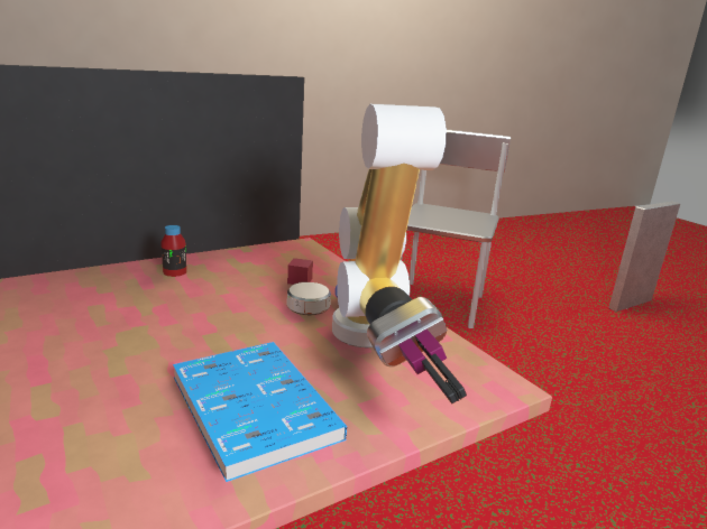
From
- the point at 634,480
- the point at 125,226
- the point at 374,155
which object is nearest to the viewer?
the point at 374,155

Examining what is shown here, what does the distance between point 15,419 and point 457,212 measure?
7.557ft

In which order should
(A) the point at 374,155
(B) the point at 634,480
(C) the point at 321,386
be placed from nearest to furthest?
(A) the point at 374,155
(C) the point at 321,386
(B) the point at 634,480

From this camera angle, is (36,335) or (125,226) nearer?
(36,335)

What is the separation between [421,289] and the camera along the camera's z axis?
9.678 feet

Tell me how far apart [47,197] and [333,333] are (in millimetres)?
703

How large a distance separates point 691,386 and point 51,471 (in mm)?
2377

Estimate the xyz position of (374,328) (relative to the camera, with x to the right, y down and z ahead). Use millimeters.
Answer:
(27, 84, 706)

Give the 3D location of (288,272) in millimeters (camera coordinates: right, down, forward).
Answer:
(-137, 18, 1152)

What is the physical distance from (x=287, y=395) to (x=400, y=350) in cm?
17.8

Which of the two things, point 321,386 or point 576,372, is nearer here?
point 321,386

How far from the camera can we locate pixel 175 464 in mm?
649

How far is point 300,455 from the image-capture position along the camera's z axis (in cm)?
67.6

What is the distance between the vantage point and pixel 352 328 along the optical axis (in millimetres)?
924

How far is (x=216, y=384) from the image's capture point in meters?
0.765

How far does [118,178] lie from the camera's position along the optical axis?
1.221m

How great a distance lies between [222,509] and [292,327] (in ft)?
1.380

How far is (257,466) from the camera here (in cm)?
64.8

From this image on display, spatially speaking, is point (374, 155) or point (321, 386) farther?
point (321, 386)

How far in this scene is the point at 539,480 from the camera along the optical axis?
1.663 meters

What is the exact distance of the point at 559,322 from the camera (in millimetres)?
2693

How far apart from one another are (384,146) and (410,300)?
0.686 feet

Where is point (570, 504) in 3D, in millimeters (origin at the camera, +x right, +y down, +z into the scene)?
(633, 702, 1579)
